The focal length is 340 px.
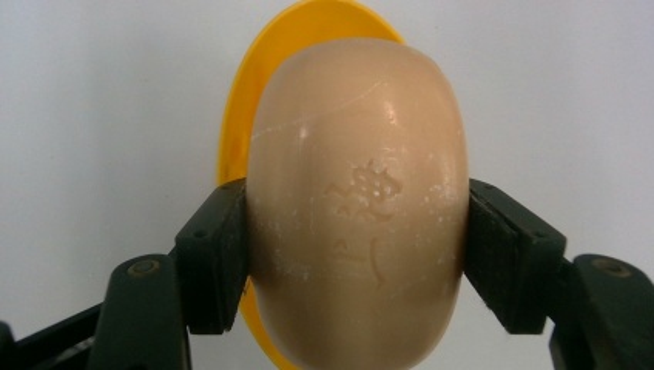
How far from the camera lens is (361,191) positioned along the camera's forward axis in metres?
0.074

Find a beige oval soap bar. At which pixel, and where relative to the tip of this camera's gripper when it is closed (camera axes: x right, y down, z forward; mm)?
[358, 208], offset (-2, -3, -38)

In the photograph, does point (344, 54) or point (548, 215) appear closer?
point (344, 54)

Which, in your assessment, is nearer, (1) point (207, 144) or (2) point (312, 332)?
(2) point (312, 332)

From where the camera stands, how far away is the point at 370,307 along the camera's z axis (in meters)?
0.078

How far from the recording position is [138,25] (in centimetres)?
14.7

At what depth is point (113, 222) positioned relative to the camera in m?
0.147

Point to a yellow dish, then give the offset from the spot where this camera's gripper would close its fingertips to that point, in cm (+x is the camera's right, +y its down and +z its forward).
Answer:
[235, 139], offset (-4.9, -2.9, 3.7)

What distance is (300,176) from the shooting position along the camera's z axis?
76mm

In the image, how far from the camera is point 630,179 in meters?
0.175

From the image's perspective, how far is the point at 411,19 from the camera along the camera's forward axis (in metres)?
0.161

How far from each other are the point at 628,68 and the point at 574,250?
0.099 m

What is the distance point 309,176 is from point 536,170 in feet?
0.479

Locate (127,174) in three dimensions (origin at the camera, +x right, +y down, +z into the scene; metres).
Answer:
(-0.088, -0.005, 0.147)

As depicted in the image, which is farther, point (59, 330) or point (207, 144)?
point (207, 144)

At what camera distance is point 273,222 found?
80mm

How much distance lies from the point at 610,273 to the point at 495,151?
0.114 metres

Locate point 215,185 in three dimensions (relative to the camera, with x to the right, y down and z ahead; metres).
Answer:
(-0.050, 0.000, 0.152)
